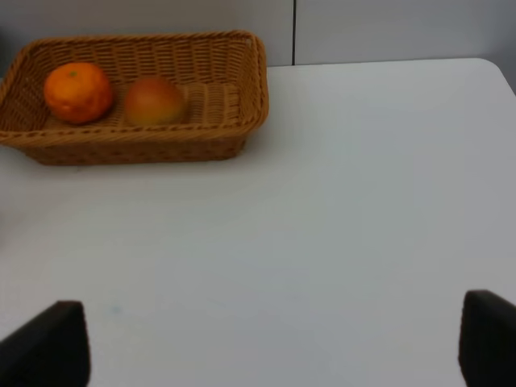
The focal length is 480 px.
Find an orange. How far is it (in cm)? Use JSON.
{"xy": [77, 92], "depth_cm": 52.0}
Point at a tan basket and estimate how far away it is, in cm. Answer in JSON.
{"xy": [218, 68], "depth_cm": 59.3}
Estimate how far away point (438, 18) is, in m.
0.59
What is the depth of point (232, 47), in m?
0.58
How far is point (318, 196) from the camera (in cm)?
48.5
